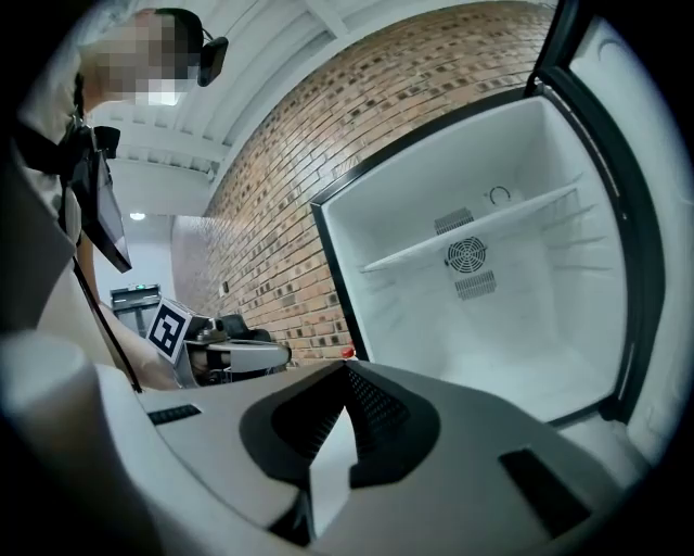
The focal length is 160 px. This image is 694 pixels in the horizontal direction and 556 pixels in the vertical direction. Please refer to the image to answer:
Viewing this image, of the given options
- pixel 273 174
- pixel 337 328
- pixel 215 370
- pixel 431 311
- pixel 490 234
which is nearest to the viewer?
pixel 215 370

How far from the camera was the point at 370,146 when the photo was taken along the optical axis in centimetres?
51.7

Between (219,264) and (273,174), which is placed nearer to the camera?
(273,174)

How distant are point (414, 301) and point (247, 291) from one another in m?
1.08

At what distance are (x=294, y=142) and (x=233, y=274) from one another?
101.4 cm

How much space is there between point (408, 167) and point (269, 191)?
0.89 metres

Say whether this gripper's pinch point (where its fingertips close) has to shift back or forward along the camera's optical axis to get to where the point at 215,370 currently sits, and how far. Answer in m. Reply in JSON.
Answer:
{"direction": "forward", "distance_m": 0.053}

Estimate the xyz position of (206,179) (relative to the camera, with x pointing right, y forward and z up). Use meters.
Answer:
(-1.556, 1.360, 1.103)

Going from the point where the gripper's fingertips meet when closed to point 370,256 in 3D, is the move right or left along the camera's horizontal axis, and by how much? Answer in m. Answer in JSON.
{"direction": "right", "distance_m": 0.055}

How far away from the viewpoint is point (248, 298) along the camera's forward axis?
1048mm

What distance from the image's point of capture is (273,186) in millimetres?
813

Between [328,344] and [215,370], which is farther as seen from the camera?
[328,344]

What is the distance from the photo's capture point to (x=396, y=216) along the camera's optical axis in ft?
1.09

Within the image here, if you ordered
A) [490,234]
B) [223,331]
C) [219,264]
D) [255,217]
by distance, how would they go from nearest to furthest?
[223,331], [490,234], [255,217], [219,264]

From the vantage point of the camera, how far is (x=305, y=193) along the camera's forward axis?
2.294 feet

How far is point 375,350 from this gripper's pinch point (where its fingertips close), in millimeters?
154

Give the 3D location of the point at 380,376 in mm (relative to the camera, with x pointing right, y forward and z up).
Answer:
(18, 76, -50)

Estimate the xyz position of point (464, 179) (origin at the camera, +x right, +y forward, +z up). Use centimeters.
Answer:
(22.5, 24.1, 18.4)

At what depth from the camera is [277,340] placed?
921 millimetres

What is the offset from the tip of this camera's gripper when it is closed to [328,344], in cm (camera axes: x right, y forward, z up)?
(-7.0, 61.0, -25.4)

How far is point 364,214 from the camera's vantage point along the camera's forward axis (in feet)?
0.95

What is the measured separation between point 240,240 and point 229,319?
56.6cm

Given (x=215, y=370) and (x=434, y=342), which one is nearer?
(x=215, y=370)

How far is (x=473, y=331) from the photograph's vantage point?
1.009 feet

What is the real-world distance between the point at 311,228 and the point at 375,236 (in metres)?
0.42

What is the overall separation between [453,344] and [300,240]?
0.69 m

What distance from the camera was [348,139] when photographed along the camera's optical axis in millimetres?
558
